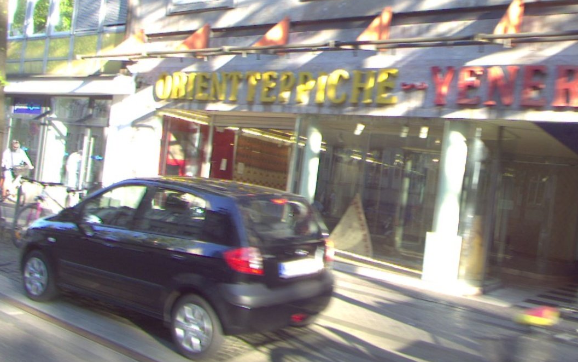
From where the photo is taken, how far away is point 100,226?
237 inches

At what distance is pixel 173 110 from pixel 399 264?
642 centimetres

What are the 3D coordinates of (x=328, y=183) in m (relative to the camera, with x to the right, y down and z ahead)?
(1.42, 0.08, 18.98)

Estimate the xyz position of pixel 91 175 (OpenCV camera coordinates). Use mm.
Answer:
(-5809, -146, 17173)

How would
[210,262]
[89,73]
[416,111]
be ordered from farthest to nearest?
[89,73] > [416,111] > [210,262]

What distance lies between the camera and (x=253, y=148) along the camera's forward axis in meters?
16.1

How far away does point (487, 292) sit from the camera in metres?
8.68

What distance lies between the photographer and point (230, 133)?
606 inches

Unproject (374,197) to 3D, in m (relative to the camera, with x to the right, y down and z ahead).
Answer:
(3.54, 0.66, 22.04)

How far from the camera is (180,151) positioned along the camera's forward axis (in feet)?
46.5

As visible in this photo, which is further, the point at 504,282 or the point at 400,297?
the point at 504,282

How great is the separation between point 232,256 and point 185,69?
8948mm

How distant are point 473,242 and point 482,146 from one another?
7.82 feet

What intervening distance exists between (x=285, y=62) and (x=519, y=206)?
6.98 m

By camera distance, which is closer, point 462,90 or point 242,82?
point 462,90

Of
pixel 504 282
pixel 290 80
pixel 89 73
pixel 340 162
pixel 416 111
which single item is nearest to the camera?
pixel 416 111

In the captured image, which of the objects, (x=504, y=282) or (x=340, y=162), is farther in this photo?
(x=340, y=162)

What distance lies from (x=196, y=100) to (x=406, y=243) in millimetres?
6114

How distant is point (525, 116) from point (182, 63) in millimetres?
7905

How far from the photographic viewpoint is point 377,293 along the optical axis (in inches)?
319

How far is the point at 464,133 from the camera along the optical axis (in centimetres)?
866

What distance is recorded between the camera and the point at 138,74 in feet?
45.8

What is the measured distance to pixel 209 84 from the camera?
12253 mm
